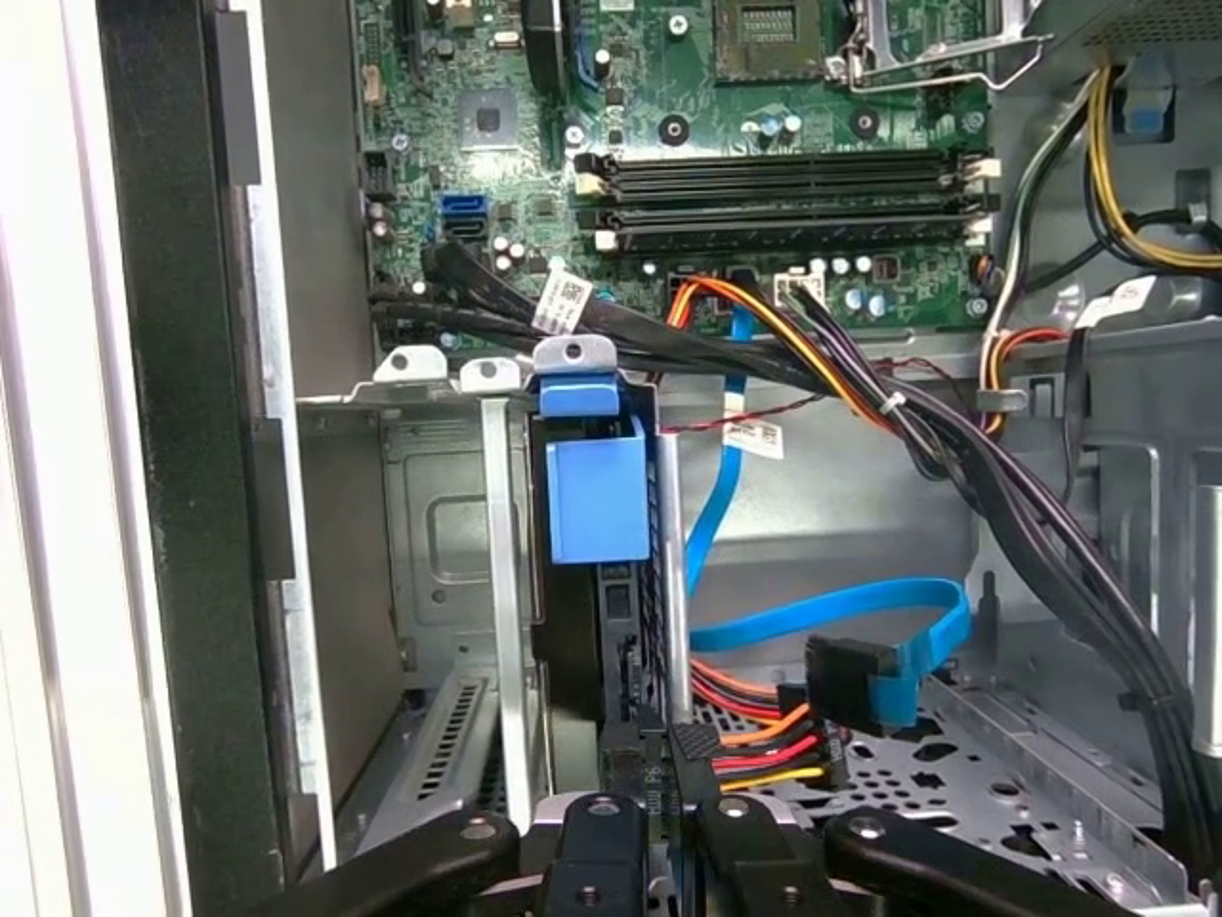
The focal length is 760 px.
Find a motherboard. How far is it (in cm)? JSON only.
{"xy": [634, 144], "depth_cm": 29.2}
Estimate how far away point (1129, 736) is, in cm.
23.8
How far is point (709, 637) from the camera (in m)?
0.218
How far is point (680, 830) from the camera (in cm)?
12.5
